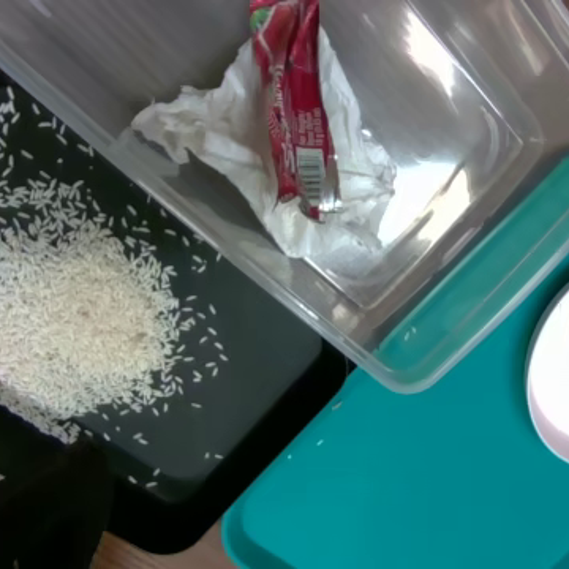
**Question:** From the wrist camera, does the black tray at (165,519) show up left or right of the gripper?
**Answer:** Left

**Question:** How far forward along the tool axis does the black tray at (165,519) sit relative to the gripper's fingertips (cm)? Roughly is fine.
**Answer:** About 18 cm

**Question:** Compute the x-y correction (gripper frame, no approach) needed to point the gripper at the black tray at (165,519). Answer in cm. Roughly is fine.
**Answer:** 14 cm left, then 23 cm down

